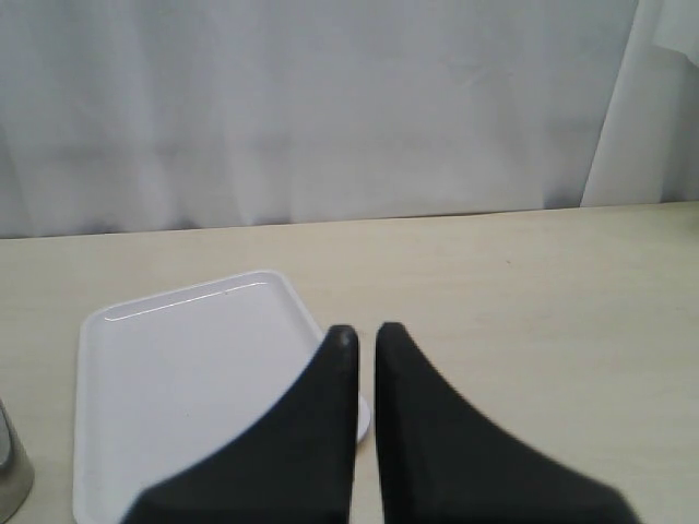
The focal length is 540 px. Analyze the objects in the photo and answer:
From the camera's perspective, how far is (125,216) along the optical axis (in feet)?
2.28

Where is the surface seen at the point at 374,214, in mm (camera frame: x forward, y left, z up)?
(716, -34, 35)

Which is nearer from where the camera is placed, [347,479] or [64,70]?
[347,479]

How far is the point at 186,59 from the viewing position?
23.69 inches

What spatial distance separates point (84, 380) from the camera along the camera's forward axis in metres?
0.43

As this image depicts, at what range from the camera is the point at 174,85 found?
616mm

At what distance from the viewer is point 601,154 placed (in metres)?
0.69

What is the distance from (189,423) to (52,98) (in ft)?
1.40

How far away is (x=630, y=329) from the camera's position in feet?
1.59

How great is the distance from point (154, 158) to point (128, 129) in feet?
0.14

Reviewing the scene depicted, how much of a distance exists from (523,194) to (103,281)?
1.731ft

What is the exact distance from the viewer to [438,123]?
0.66m

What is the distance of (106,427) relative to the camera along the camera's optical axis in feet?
1.31

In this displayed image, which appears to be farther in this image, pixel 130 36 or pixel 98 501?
pixel 130 36

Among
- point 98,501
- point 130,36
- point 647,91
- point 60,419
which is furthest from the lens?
point 647,91

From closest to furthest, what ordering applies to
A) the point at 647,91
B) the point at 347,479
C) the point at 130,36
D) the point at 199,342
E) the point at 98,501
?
1. the point at 347,479
2. the point at 98,501
3. the point at 199,342
4. the point at 130,36
5. the point at 647,91

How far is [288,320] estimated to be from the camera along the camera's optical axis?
0.51m

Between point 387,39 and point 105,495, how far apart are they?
506 mm

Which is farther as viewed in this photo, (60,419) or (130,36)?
(130,36)

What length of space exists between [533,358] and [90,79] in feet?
1.79

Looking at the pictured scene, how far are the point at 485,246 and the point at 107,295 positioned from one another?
0.42 m

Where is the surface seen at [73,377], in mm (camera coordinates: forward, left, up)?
(453, 229, -114)

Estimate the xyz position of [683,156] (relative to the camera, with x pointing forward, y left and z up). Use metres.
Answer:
(0.703, -0.433, 0.109)
